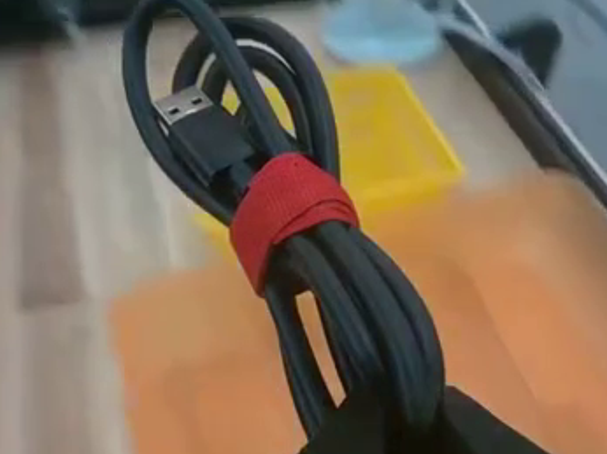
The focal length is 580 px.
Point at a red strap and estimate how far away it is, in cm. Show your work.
Location: (292, 212)
Opposite edges: (233, 249), (335, 177)
Size in the image = √((335 − 233)² + (249 − 177)²) = 125 px
Actual size ≈ 2.7 cm
Distance from the camera = focal length × actual size / size in the image = 580 × 2.7 / 125 = 12.5 cm
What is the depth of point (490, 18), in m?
0.47
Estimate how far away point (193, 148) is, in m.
0.13
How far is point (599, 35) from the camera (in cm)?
211.4
